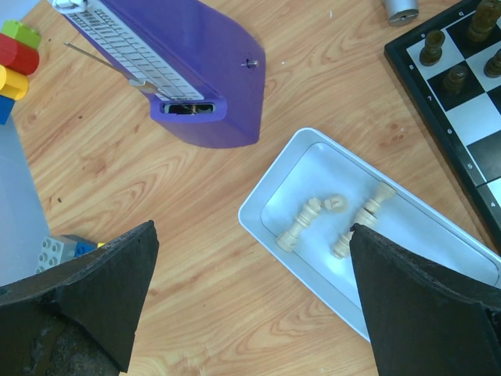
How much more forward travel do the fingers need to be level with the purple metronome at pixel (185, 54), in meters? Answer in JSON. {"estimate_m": 0.145}
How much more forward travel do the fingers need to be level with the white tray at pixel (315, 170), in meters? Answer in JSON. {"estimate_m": 0.135}
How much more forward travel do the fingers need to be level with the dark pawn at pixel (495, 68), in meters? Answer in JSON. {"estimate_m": 0.152}
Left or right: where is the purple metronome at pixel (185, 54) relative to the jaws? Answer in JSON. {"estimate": "left"}
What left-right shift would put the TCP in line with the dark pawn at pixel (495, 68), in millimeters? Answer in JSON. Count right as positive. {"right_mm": 182}
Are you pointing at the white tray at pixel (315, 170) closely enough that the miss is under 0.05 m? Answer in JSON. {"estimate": false}
